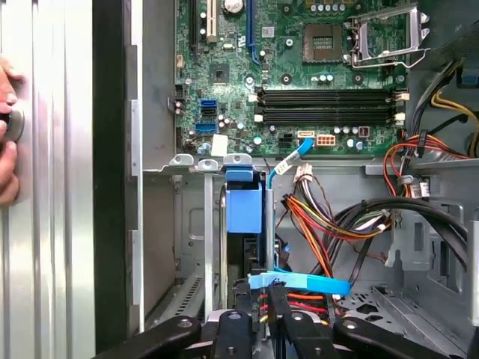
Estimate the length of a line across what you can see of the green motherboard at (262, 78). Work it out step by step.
Actual span ≈ 24.7 cm
Opposite edges: (175, 78), (406, 78)
Apparent span = 406 − 175 = 231 px
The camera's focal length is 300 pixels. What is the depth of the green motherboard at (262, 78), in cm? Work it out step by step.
Distance = focal length × actual span ÷ apparent span = 300 × 24.7 ÷ 231 = 32.1 cm
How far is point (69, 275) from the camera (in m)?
0.356
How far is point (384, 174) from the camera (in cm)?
30.3
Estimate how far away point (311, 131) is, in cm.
31.5
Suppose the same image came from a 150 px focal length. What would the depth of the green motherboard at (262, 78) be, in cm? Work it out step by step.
Distance = focal length × actual span ÷ apparent span = 150 × 24.7 ÷ 231 = 16.0 cm
